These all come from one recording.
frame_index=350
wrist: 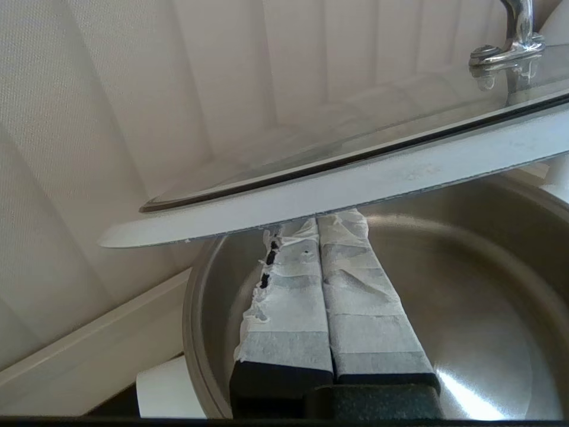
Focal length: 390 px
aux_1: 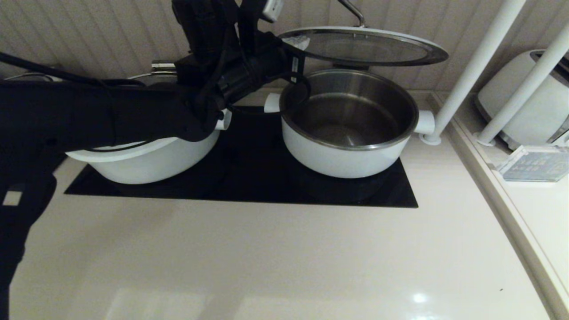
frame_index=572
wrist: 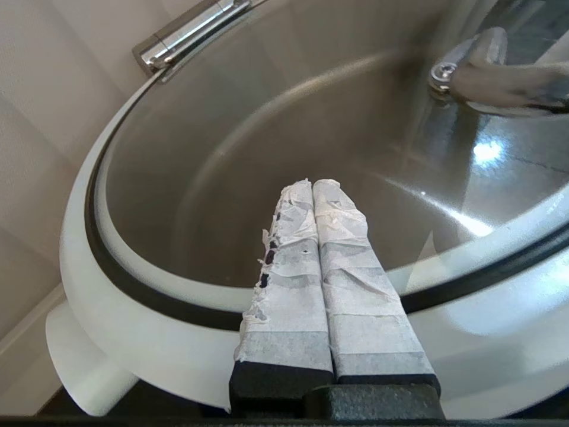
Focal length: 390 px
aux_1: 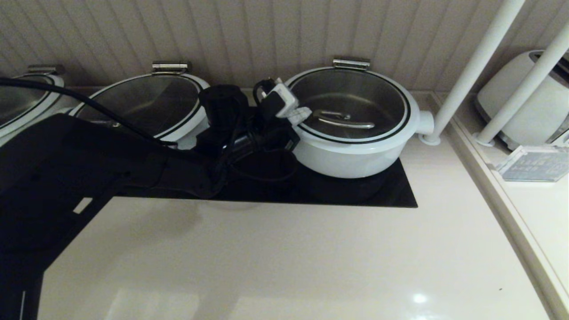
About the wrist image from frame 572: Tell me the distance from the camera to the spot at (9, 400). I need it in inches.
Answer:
11.0 inches.
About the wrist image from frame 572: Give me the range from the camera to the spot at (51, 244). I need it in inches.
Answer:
12.9 inches.
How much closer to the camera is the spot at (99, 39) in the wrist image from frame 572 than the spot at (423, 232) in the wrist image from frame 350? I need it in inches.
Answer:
3.5 inches.
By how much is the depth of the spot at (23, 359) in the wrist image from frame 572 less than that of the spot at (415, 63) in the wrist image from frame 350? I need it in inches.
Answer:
7.4 inches.
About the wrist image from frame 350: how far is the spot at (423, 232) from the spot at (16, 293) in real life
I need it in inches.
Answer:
15.3 inches.
